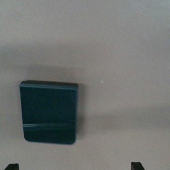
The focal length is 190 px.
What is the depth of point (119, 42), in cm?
21.9
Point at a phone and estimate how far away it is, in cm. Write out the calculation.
Pixel: (50, 112)
Edge pixels: (22, 111), (76, 114)
Size in the image = √((76 − 22)² + (114 − 111)²) = 54 px
Actual size ≈ 7.0 cm
Distance = focal length × actual size ÷ size in the image = 190 × 7.0 ÷ 54 = 24.6 cm
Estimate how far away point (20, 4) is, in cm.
21.1
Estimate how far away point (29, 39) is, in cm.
22.4
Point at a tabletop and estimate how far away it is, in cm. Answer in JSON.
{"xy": [165, 52], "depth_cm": 22.0}
